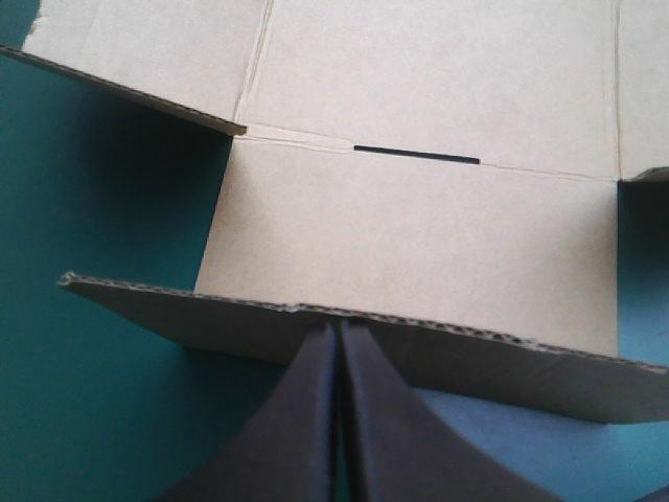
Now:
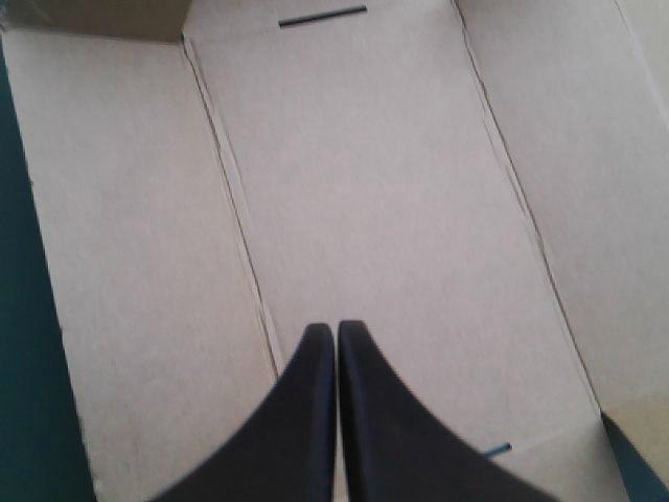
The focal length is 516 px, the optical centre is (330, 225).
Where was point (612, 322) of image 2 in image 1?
out of view
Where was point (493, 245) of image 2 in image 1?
[627, 52]
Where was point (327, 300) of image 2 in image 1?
[422, 142]
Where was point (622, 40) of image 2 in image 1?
out of view
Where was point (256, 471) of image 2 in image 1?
on the gripper
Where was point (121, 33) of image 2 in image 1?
out of view
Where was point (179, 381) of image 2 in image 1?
[259, 247]
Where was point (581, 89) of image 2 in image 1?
out of view
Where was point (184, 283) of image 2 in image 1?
[252, 145]
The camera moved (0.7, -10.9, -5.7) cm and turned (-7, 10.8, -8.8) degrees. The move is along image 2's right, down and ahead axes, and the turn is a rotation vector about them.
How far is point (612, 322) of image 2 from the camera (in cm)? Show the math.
Same point in image 1: out of view, so can't triangulate
Depth: about 32.1 cm
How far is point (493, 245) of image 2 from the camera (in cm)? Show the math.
Same point in image 1: (627, 52)
Lens distortion: small
With the camera's turn undone = (627, 52) rotated by (7, -10.8, 8.8) degrees = (544, 37)
Parallax in y = 37 - 245 = -208 px
Pixels from centre = 37 - 225 = -188 px
Depth = (focal length * move down - pixels from centre * move ahead) / parallax = (516 * (-10.9) - (-188) * (-5.7)) / (-208) = (-5624.4 - 1071.6) / (-208) = -6696 / (-208) = 32.2 cm
